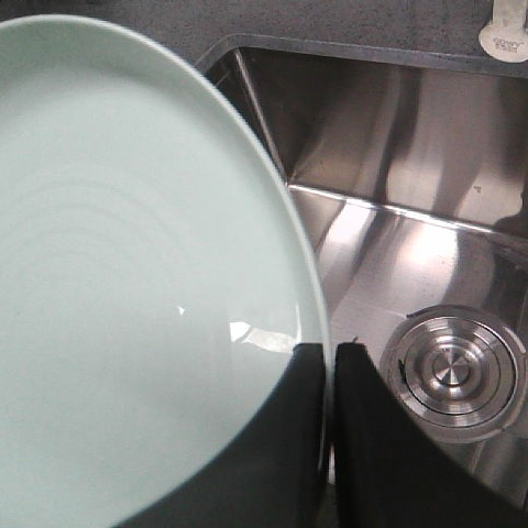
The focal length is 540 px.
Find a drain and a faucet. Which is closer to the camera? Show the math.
Drain: pixel (453, 363), depth ≈ 51.6 cm
Faucet: pixel (521, 26), depth ≈ 38.5 cm
Compare the depths: 38.5 < 51.6
Closer to the camera: faucet
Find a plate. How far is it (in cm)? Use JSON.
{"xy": [150, 288], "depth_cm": 17.1}
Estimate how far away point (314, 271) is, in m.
0.147
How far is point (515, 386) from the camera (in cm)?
48.7
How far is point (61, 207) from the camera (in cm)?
18.2
